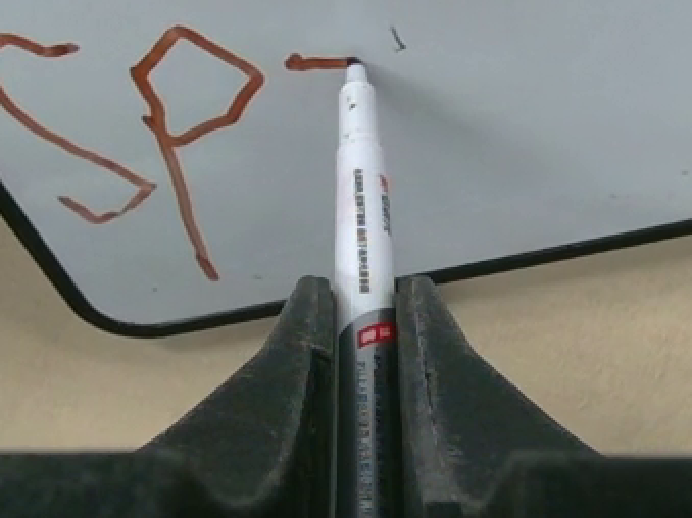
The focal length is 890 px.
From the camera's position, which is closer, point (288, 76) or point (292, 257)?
point (288, 76)

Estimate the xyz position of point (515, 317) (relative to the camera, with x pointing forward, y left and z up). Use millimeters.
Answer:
(273, -52, -18)

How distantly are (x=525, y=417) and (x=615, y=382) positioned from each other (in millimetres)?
189

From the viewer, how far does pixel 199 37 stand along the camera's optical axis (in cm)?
19.3

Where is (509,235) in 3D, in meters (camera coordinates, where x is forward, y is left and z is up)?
(0.241, -0.045, 0.007)

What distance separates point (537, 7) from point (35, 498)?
174 mm

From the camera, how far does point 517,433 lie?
3.30 inches

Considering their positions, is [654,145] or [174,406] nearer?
[654,145]

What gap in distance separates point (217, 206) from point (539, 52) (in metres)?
0.091

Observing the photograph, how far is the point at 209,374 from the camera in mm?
286

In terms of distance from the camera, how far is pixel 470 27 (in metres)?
0.192

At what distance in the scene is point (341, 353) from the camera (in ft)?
0.365

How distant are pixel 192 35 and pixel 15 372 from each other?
15.4 cm

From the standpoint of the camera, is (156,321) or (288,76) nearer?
(288,76)

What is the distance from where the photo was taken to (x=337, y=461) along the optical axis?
7.6 centimetres

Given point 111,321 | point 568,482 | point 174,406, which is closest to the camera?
point 568,482

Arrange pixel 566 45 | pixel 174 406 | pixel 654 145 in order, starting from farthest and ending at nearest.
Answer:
pixel 174 406 → pixel 654 145 → pixel 566 45

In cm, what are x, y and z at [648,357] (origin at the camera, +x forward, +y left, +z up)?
(26.6, -9.1, -3.0)

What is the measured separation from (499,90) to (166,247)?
0.325 feet

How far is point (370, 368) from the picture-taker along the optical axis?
0.106 meters

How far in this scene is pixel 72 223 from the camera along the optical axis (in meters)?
0.234

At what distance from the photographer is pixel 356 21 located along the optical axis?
190mm

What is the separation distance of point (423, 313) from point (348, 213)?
3.9 cm
